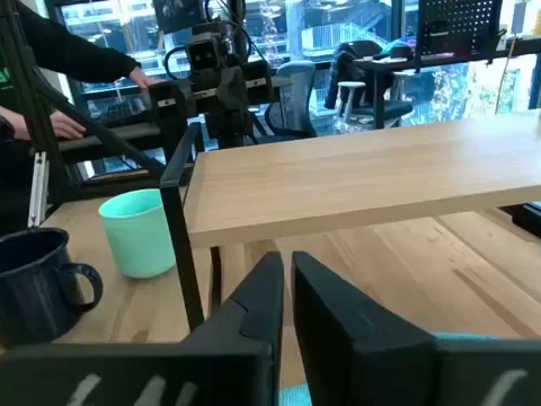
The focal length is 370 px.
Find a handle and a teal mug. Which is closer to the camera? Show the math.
Handle: at (83, 270), depth ≈ 36.6 cm
Teal mug: at (133, 263), depth ≈ 43.5 cm
Compare the depths: 36.6 < 43.5
Closer: handle
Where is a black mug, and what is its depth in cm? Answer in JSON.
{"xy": [16, 274], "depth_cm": 33.0}
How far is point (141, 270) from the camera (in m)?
0.44
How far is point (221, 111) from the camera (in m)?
0.57
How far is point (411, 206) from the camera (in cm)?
22.9
